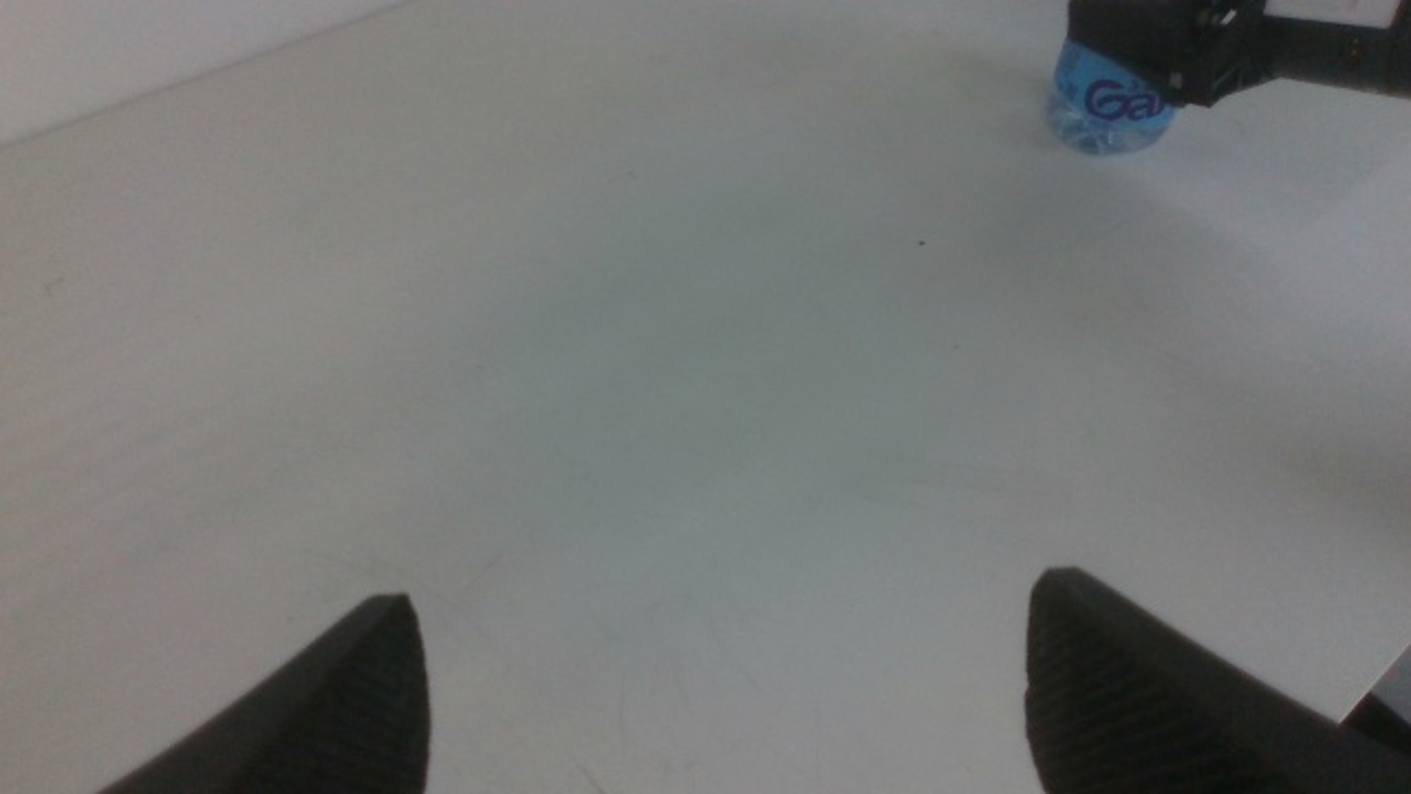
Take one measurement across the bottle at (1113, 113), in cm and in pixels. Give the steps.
True size ≈ 5.8 cm
Edges: (1055, 86), (1160, 136)
Size in pixels = √((1160 - 1055)² + (136 - 86)²) = 116 px
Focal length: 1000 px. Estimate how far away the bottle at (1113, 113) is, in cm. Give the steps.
Distance = focal length × true size / size in pixels = 1000 × 5.8 / 116 = 50.0 cm
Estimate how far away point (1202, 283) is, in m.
0.47
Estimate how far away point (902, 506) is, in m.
0.40
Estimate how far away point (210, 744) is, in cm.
8.3
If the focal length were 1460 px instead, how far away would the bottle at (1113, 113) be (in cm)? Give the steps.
Distance = focal length × true size / size in pixels = 1460 × 5.8 / 116 = 73.0 cm
